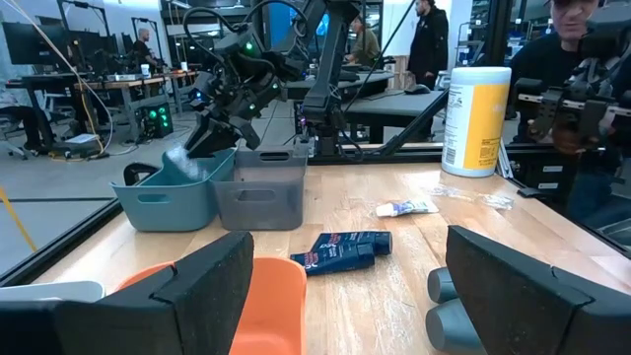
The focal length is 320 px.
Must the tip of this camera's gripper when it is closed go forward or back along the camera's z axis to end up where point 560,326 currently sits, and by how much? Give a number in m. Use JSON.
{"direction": "back", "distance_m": 0.049}

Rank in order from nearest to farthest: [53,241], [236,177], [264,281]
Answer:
1. [264,281]
2. [53,241]
3. [236,177]

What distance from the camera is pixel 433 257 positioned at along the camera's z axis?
0.403 m

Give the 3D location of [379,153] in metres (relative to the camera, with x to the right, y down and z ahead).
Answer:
(0.148, -0.067, 0.778)

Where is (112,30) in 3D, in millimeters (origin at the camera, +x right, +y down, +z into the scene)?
(-2656, -1952, 4085)

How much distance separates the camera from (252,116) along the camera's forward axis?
22.66 inches

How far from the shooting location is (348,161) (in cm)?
77.1

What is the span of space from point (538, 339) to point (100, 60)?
4836mm

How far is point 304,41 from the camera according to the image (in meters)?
0.622

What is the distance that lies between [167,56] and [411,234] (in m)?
5.060

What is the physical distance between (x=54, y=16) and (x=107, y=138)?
151.3 centimetres

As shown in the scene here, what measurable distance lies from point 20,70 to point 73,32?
709mm

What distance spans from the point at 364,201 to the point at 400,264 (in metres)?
0.188

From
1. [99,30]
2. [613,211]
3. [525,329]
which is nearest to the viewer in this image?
[525,329]

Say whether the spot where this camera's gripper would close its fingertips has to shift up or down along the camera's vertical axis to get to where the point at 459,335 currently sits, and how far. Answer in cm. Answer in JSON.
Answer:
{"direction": "down", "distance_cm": 10.4}

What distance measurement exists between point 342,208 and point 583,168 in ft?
2.115

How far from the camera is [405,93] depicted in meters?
1.440

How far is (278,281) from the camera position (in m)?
0.277

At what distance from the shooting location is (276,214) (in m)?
0.466

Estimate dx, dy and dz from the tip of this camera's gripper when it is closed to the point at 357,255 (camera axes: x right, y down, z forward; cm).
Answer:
(3.6, 7.0, 26.9)

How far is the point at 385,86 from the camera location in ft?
5.154

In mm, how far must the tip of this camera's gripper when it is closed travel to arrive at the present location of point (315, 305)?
249

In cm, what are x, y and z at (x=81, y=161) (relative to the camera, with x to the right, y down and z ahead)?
(-290.1, -24.2, 387.1)

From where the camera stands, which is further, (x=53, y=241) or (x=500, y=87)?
(x=500, y=87)

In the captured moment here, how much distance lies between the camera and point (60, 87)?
3.695m
